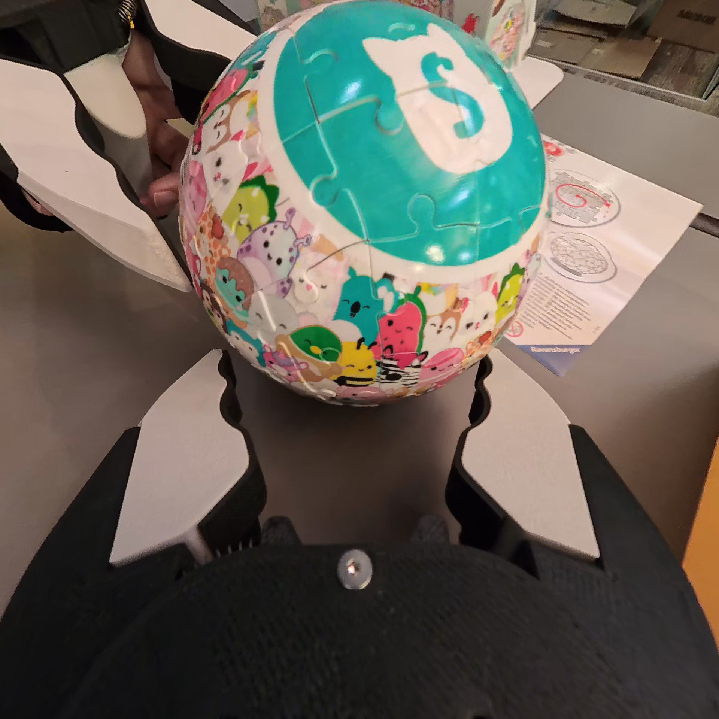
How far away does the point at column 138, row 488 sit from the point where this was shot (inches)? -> Its depth is about 2.6 inches.
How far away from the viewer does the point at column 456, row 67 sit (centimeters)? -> Roughly 6.5 centimeters from the viewpoint.
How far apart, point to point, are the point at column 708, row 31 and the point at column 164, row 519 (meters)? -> It's about 3.440 meters.
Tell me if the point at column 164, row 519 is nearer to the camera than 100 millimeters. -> Yep
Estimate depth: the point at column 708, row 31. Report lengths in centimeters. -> 182.7 centimeters.
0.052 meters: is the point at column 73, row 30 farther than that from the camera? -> Yep
